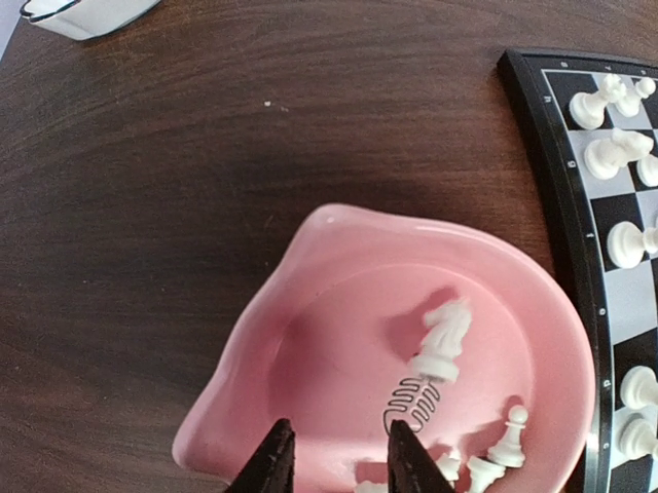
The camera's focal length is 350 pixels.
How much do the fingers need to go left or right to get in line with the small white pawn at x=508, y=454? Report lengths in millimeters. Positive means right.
65

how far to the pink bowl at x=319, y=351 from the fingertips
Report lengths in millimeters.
38

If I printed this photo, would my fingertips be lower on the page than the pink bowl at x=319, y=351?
yes

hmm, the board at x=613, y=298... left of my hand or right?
right

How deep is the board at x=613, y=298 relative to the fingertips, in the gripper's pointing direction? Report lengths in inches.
1.4

